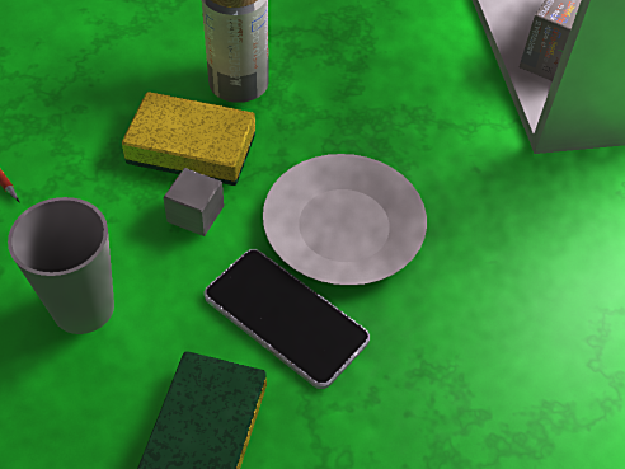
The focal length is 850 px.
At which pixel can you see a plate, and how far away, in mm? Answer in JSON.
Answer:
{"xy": [344, 219], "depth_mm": 812}

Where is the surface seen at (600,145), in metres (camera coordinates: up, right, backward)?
(0.093, 0.300, -0.881)

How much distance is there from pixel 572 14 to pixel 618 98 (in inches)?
4.35

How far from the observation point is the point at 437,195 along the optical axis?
839 millimetres

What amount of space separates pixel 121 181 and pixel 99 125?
0.261 ft

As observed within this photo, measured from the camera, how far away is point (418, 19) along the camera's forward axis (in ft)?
3.260

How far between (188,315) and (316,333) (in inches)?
4.49

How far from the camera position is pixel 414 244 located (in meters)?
0.782

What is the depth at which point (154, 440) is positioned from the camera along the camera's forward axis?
0.655 metres

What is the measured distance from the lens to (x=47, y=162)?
84.7cm

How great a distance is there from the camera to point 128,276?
77.1 cm

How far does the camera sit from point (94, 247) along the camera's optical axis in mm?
719

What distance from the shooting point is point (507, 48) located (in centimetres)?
94.9

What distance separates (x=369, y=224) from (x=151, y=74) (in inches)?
11.88

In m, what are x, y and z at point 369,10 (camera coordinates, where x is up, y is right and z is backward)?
(0.263, 0.067, -1.000)

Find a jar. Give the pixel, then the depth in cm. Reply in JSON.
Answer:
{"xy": [235, 29], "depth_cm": 81.7}

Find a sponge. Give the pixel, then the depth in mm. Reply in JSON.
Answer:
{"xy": [202, 430], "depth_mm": 661}

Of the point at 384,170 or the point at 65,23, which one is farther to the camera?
the point at 65,23
